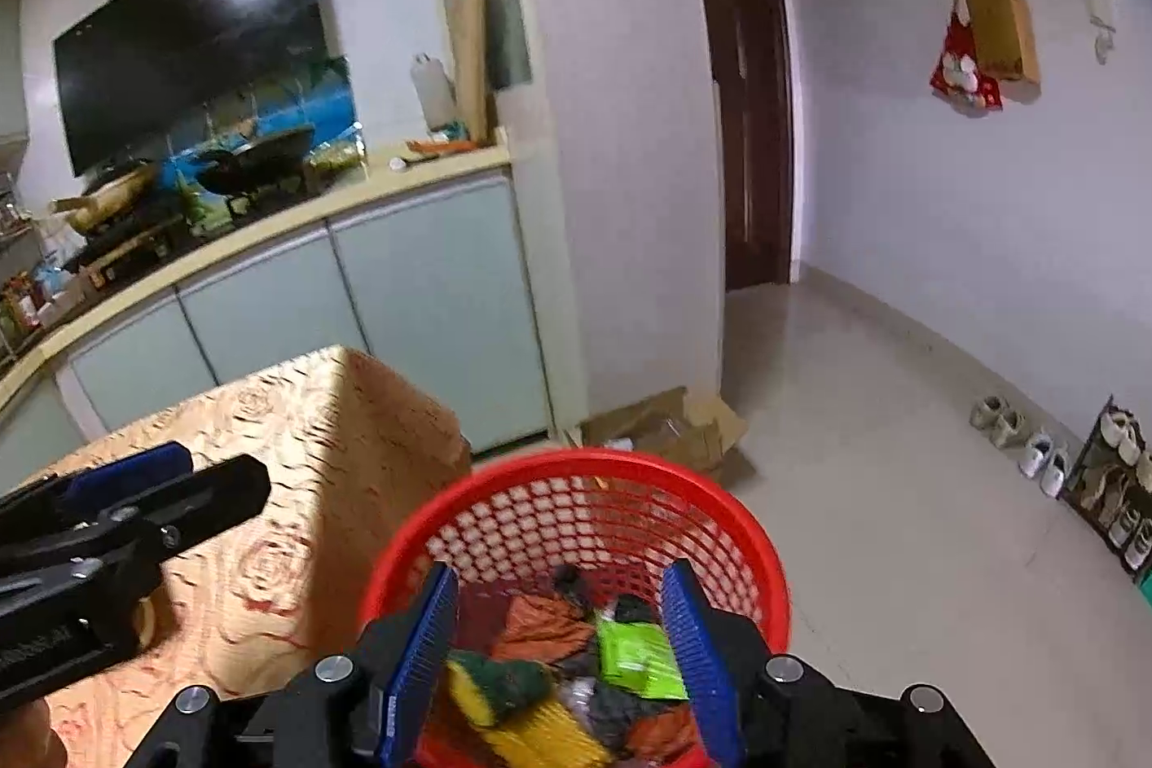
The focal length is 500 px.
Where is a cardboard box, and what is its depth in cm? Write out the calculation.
Location: (711, 428)
Edges: (611, 410), (737, 441)
Apparent size = √((737 - 611)² + (441 - 410)²) = 130 px
True size ≈ 26.3 cm
Depth = focal length × true size / apparent size = 500 × 26.3 / 130 = 101.2 cm
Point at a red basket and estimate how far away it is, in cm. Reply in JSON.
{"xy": [621, 517], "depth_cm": 31.6}
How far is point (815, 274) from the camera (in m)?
1.941
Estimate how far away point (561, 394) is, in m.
1.160
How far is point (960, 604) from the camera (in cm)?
78.1
